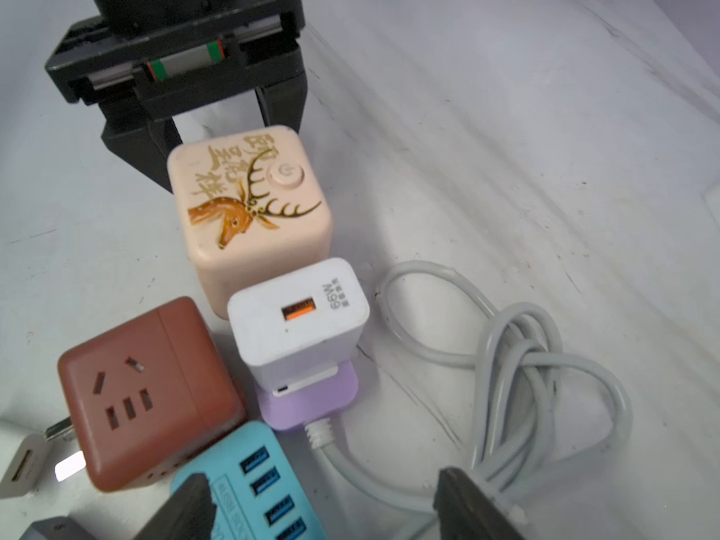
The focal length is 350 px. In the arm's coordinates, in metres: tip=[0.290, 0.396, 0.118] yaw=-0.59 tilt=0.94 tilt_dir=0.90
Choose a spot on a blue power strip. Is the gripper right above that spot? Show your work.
Blue power strip: at (260, 505)
Where the gripper would land: (306, 490)
Error right in the image ≈ -0.019 m
Error up in the image ≈ -0.006 m
Image right, in the arm's axes = (cos(yaw), sin(yaw)) = (cos(-0.59), sin(-0.59)) = (0.831, -0.556)
Image up, in the arm's axes = (-sin(yaw), cos(yaw)) = (0.556, 0.831)
Move = error right × image right + error up × image up = -0.019 × (0.831, -0.556) + (-0.006) × (0.556, 0.831) = (-0.019, 0.006) m
Target = tip + move = (0.290, 0.396) + (-0.019, 0.006) = (0.271, 0.402) m
Length of the move = √((-0.019)² + 0.006²) = 0.01992 m
Lined up (within 0.02 m)? 0.01992 < 0.02, so yes
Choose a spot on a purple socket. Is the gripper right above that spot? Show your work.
Purple socket: at (316, 398)
Where the gripper would land: (306, 490)
Error right in the image ≈ 0.004 m
Error up in the image ≈ 0.036 m
Image right, in the arm's axes = (cos(yaw), sin(yaw)) = (cos(-0.59), sin(-0.59)) = (0.831, -0.556)
Image up, in the arm's axes = (-sin(yaw), cos(yaw)) = (0.556, 0.831)
Move = error right × image right + error up × image up = 0.004 × (0.831, -0.556) + 0.036 × (0.556, 0.831) = (0.023, 0.028) m
Target = tip + move = (0.290, 0.396) + (0.023, 0.028) = (0.313, 0.424) m
Length of the move = √(0.023² + 0.028²) = 0.036 m
Lined up (within 0.02 m)? 0.036 ≥ 0.02, so no
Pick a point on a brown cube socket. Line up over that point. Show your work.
Brown cube socket: at (146, 391)
Where the gripper would land: (306, 490)
Error right in the image ≈ -0.066 m
Error up in the image ≈ 0.032 m
Image right, in the arm's axes = (cos(yaw), sin(yaw)) = (cos(-0.59), sin(-0.59)) = (0.831, -0.556)
Image up, in the arm's axes = (-sin(yaw), cos(yaw)) = (0.556, 0.831)
Move = error right × image right + error up × image up = -0.066 × (0.831, -0.556) + 0.032 × (0.556, 0.831) = (-0.037, 0.063) m
Target = tip + move = (0.290, 0.396) + (-0.037, 0.063) = (0.253, 0.459) m
Length of the move = √((-0.037)² + 0.063²) = 0.073 m
Already lined up (within 0.02 m)? 0.073 ≥ 0.02, so no
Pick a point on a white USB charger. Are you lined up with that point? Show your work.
White USB charger: at (300, 314)
Where the gripper would land: (306, 490)
Error right in the image ≈ -0.008 m
Error up in the image ≈ 0.056 m
Image right, in the arm's axes = (cos(yaw), sin(yaw)) = (cos(-0.59), sin(-0.59)) = (0.831, -0.556)
Image up, in the arm's axes = (-sin(yaw), cos(yaw)) = (0.556, 0.831)
Move = error right × image right + error up × image up = -0.008 × (0.831, -0.556) + 0.056 × (0.556, 0.831) = (0.024, 0.051) m
Target = tip + move = (0.290, 0.396) + (0.024, 0.051) = (0.314, 0.447) m
Length of the move = √(0.024² + 0.051²) = 0.056 m
Lined up (within 0.02 m)? 0.056 ≥ 0.02, so no
